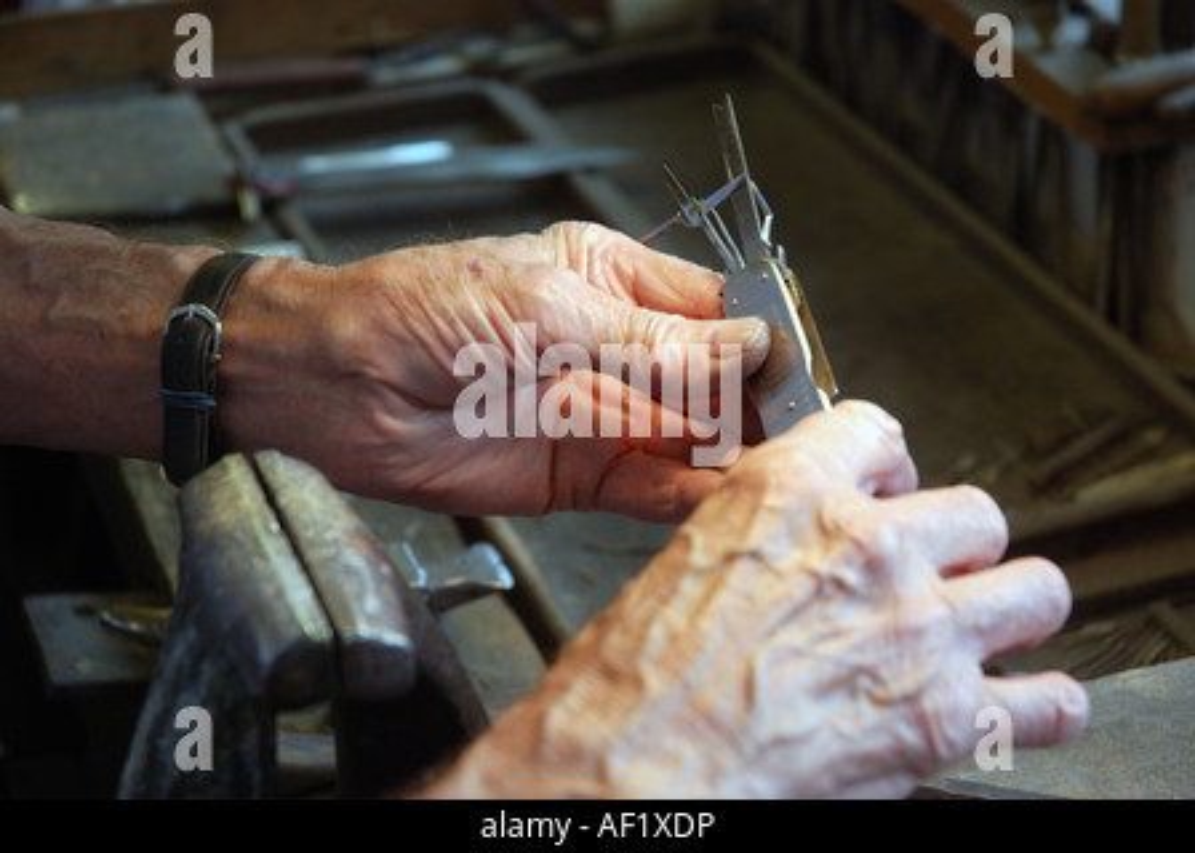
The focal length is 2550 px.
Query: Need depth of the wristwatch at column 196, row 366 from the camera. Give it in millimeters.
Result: 719 mm.
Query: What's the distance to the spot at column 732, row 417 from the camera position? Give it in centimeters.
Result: 71 cm.
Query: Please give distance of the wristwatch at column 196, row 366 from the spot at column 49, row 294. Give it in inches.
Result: 2 in.
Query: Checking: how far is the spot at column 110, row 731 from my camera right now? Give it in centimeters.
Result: 81 cm.
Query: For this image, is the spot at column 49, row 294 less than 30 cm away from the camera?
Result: No.
